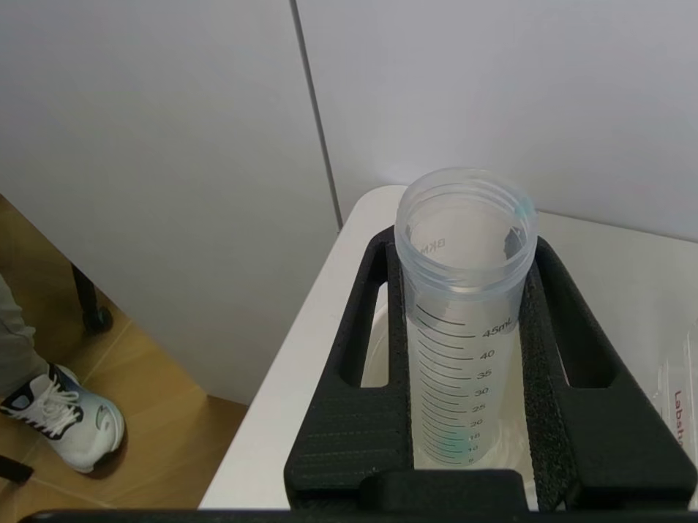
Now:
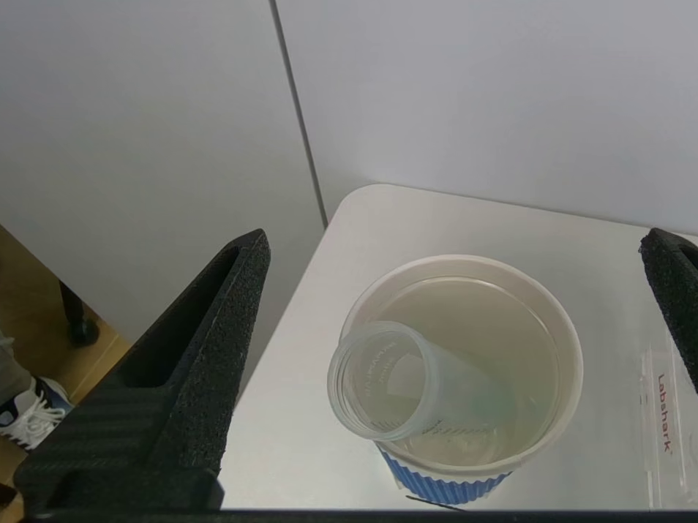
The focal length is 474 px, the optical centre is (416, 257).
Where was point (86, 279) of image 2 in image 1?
[101, 269]
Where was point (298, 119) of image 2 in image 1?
[315, 120]
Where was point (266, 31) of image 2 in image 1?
[285, 32]
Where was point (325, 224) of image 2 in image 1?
[339, 226]
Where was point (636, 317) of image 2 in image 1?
[653, 330]
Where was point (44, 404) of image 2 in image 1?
[57, 388]
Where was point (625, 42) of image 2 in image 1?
[653, 51]
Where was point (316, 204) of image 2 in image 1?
[331, 204]
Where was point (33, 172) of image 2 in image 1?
[50, 164]
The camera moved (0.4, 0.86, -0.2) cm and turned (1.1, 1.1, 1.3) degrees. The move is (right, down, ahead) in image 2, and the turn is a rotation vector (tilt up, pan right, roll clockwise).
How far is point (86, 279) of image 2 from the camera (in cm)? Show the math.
In image 1: (101, 269)
Lens distortion: small
Corrected for the turn = (101, 269) rotated by (-1.1, -1.1, -1.3) degrees = (88, 286)
Disparity in y = 286 - 279 = 7 px, too small to triangulate
Depth: about 66.9 cm
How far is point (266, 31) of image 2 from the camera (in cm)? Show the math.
In image 1: (285, 32)
Lens distortion: small
Corrected for the turn = (285, 32) rotated by (-1.1, -1.1, -1.3) degrees = (271, 45)
Disparity in y = 45 - 31 = 14 px
Pixels from centre = 45 - 257 = -212 px
Depth = (focal length * move down - pixels from centre * move ahead) / disparity = (474 * 0.86 - (-212) * (-0.2)) / 14 = (407.64 - 42.4) / 14 = 365.24 / 14 = 26.1 cm
